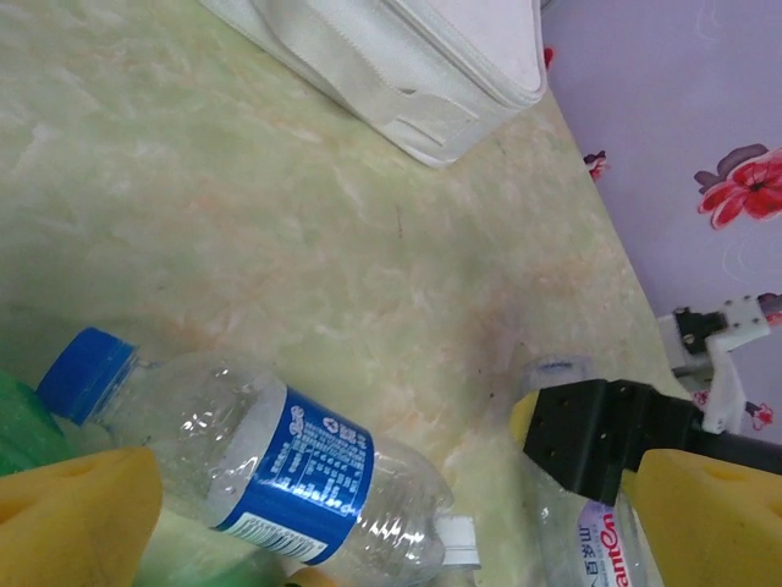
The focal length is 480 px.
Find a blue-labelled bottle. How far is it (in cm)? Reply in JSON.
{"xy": [262, 464], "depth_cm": 15.9}
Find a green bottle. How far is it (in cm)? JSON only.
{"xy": [33, 443], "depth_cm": 12.8}
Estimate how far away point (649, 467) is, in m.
0.090
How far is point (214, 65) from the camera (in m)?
0.278
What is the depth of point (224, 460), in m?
0.156
